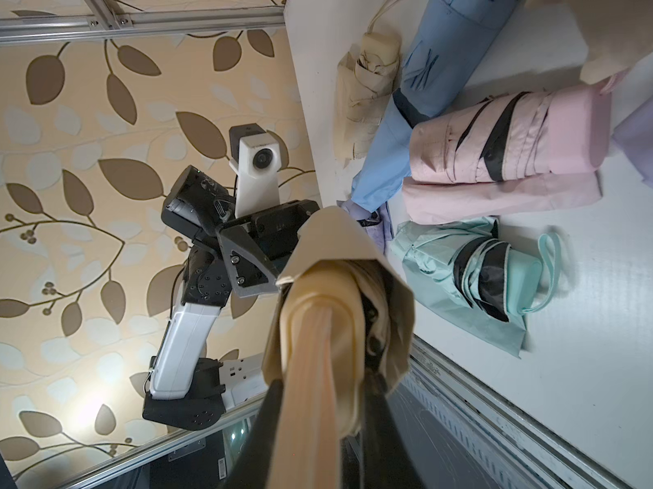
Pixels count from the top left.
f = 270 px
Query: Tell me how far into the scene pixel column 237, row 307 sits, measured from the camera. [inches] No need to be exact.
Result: about 33 inches
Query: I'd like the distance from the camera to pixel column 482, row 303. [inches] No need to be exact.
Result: about 11 inches
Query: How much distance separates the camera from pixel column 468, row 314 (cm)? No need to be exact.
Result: about 34 centimetres
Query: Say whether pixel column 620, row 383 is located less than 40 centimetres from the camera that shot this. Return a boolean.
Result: true
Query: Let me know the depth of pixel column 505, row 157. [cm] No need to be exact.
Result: about 23 centimetres
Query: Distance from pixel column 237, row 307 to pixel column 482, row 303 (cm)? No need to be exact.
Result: about 71 centimetres
